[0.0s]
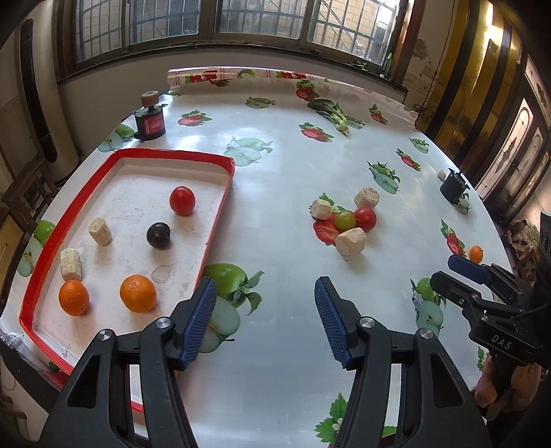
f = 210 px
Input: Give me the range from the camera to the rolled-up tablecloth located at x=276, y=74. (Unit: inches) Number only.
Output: 18.5
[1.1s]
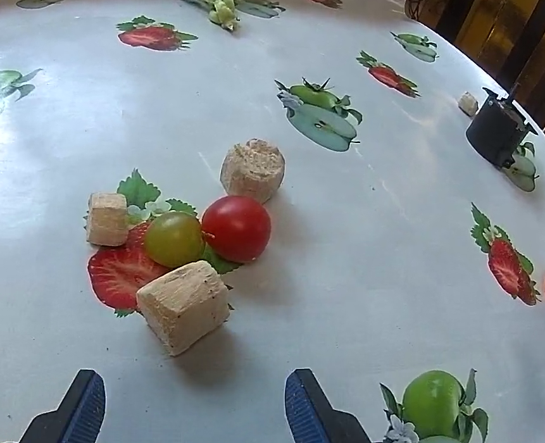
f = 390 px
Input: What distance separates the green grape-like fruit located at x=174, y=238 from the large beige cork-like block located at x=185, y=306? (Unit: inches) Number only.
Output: 1.5
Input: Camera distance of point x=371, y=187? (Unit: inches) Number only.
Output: 10.6
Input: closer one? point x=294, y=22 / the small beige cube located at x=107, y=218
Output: small beige cube located at x=107, y=218
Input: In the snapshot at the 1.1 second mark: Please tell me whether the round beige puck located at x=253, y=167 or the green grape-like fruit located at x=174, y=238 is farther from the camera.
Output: round beige puck
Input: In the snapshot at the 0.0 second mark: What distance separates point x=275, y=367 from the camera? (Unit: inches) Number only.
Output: 6.1
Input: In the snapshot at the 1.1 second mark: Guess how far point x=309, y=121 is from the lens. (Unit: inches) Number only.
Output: 11.7
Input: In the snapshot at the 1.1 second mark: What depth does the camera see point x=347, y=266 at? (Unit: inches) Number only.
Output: 8.4
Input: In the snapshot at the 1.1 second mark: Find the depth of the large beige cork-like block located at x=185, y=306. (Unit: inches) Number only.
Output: 5.5
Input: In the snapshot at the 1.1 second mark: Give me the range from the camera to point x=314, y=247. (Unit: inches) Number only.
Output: 8.5
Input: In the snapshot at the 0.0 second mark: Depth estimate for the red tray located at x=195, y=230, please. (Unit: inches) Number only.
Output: 9.0
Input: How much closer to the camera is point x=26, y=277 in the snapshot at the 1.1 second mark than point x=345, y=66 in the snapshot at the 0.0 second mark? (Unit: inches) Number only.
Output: 32.6
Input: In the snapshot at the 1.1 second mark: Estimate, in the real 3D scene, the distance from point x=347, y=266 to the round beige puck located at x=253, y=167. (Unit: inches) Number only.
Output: 2.9
